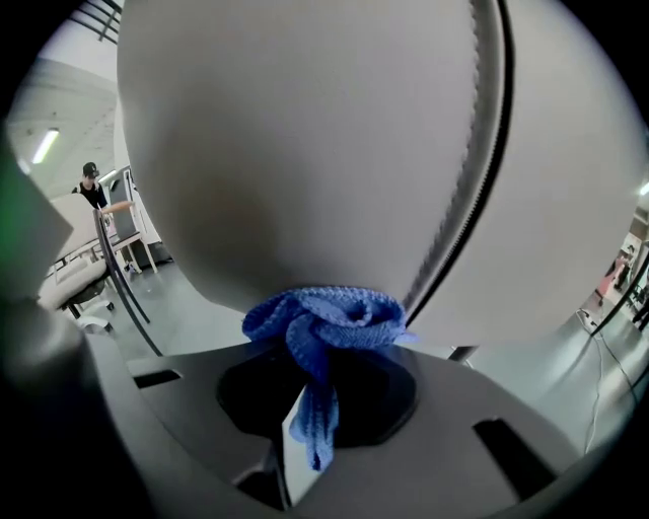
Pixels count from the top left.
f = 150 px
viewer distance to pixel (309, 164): 4.6 in
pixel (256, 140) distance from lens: 4.2 in
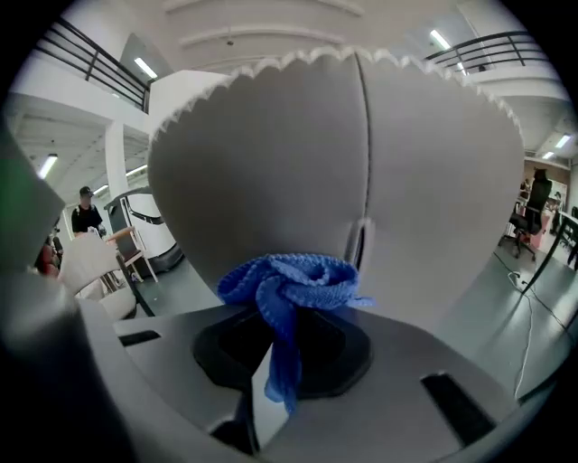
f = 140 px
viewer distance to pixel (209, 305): 36.2 in
